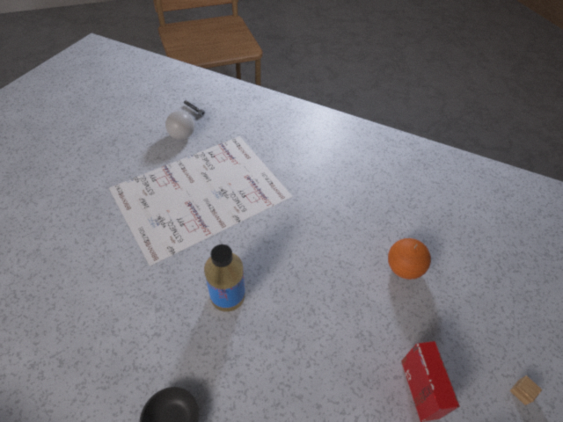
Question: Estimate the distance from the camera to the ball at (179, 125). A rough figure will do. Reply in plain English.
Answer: The ball at (179, 125) appears at a camera distance of 83 cm.

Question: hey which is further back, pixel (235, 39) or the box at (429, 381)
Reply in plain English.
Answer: When pixel (235, 39) and the box at (429, 381) are compared by camera distance, the farther is pixel (235, 39).

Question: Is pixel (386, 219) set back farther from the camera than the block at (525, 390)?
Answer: Yes.

